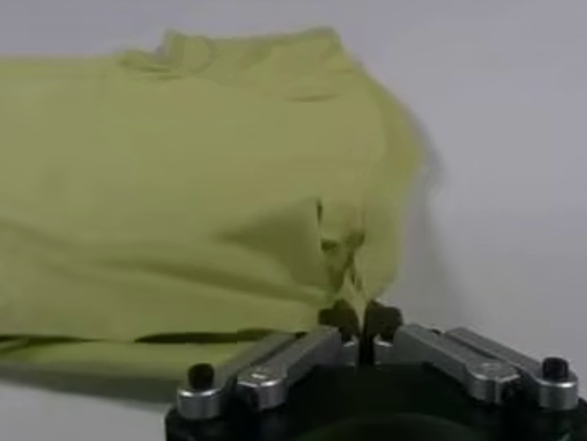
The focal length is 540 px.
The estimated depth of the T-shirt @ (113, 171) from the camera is 0.35 meters.
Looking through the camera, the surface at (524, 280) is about 0.27 meters away.
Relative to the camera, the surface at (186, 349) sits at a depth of 0.26 meters.
